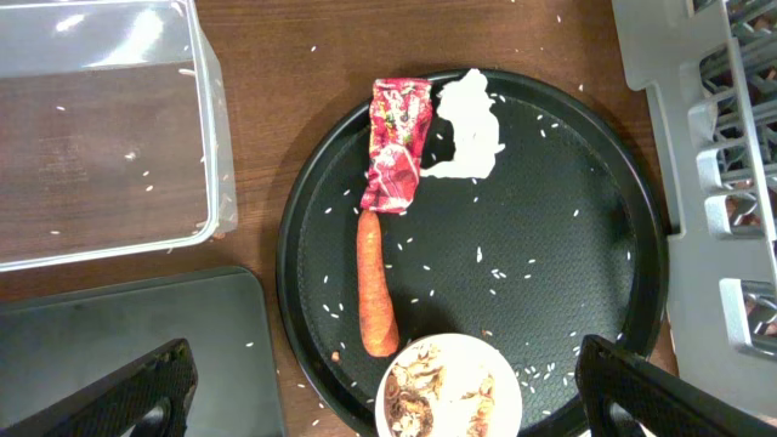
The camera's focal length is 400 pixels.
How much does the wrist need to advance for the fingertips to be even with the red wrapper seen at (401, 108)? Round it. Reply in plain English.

Along the tool axis, the red wrapper seen at (401, 108) sits beyond the tool tip by 0.29 metres.

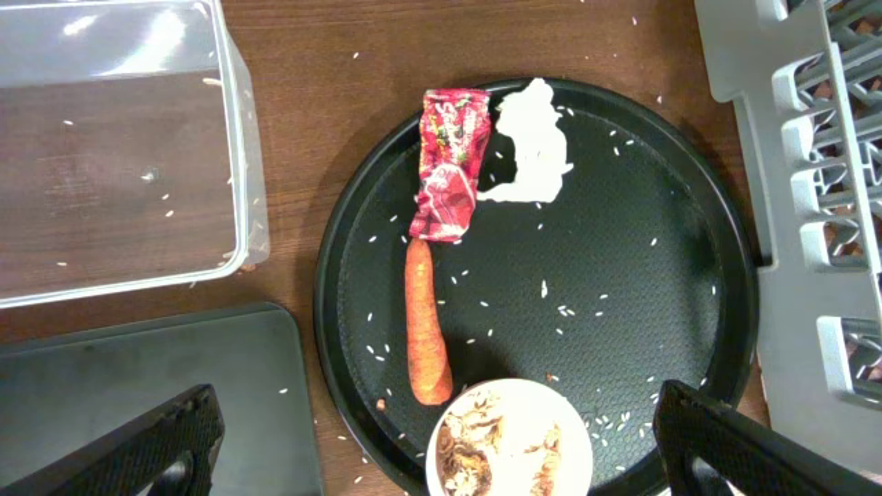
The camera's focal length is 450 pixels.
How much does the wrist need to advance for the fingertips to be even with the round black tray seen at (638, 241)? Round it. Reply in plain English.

Along the tool axis, the round black tray seen at (638, 241) sits beyond the tool tip by 0.28 metres.

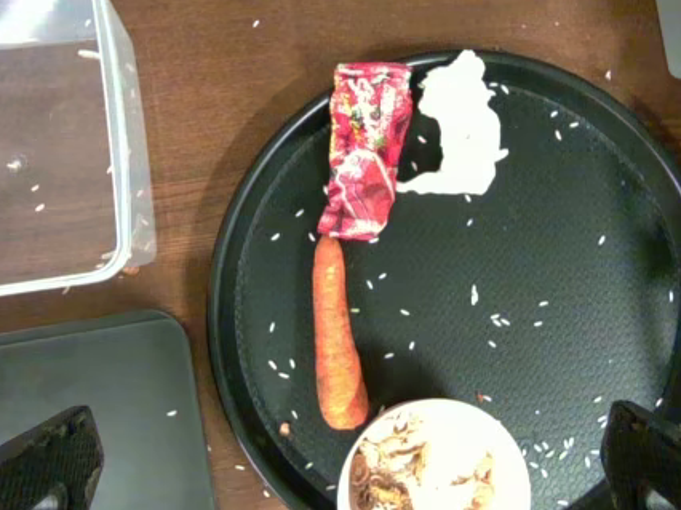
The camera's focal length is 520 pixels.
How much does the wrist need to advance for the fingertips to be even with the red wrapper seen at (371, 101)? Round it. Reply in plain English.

Along the tool axis, the red wrapper seen at (371, 101) sits beyond the tool tip by 0.29 metres.

